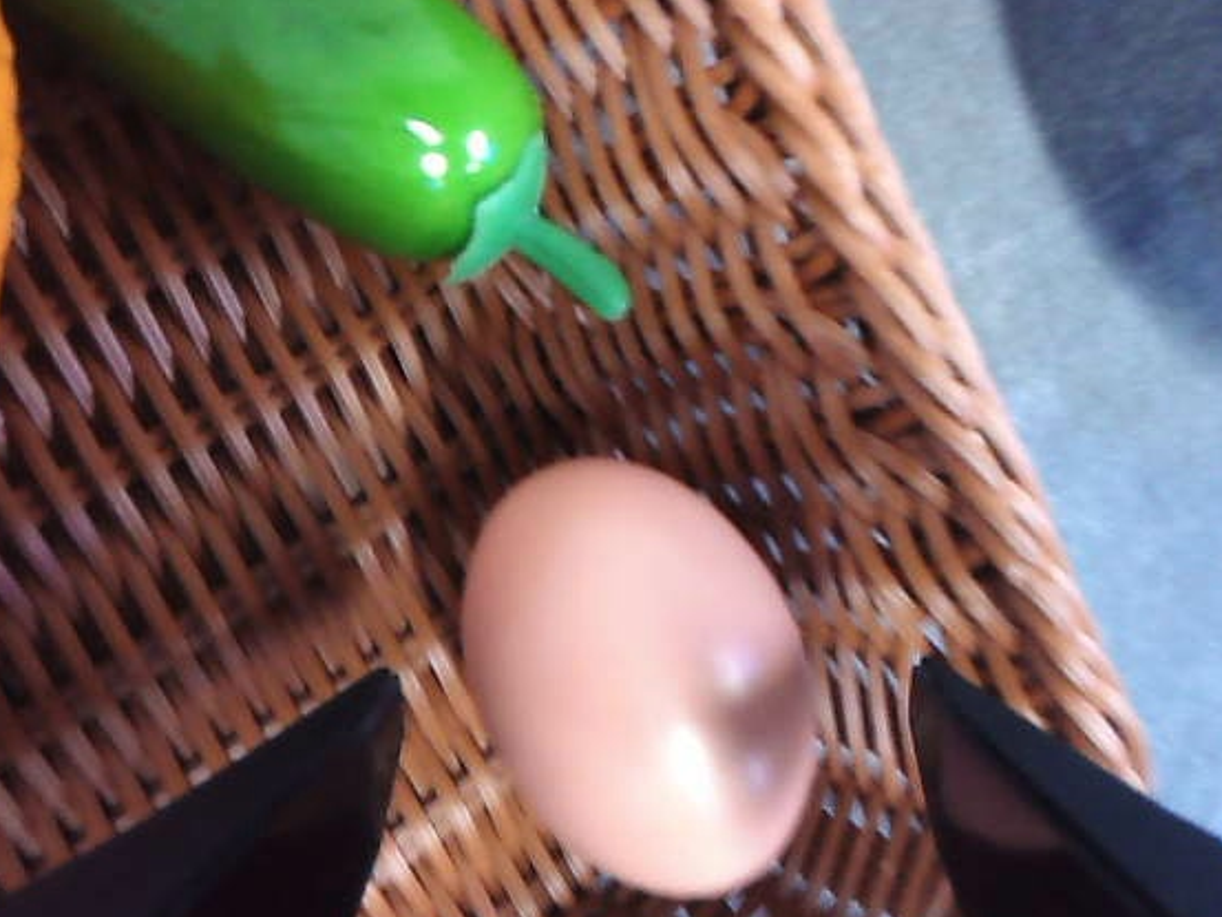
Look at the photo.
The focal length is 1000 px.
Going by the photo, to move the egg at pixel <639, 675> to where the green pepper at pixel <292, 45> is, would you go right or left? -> left
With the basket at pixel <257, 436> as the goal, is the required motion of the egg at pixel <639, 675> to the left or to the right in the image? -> left
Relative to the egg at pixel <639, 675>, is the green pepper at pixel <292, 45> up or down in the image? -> up
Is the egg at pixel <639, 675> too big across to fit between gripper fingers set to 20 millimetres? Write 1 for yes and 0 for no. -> 1
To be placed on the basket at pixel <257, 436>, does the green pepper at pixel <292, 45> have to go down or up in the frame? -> down
